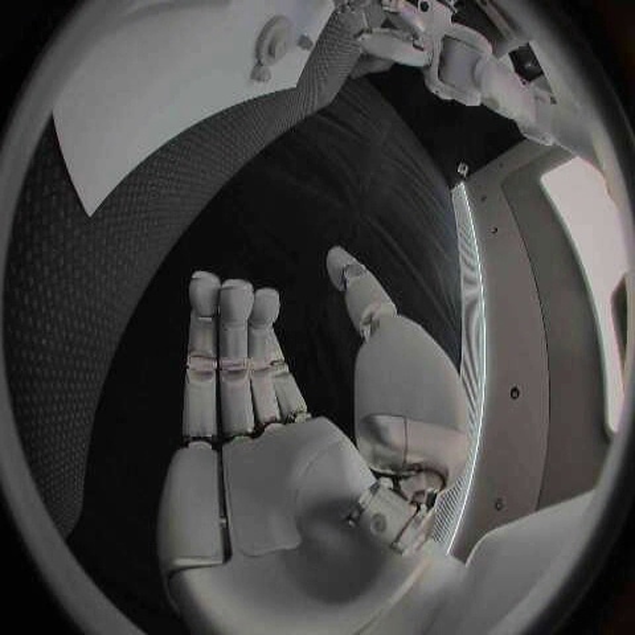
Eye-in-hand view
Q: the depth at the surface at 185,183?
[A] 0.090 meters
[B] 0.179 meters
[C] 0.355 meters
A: [B] 0.179 meters
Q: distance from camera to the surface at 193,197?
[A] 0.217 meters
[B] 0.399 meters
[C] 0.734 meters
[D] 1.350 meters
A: [A] 0.217 meters
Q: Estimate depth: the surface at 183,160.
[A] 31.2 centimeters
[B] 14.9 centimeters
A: [B] 14.9 centimeters
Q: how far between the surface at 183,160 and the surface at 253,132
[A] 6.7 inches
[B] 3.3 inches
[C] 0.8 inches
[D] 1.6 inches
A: [A] 6.7 inches
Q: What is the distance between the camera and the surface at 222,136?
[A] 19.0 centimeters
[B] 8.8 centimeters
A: [A] 19.0 centimeters
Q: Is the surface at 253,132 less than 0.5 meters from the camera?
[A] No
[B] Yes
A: [B] Yes
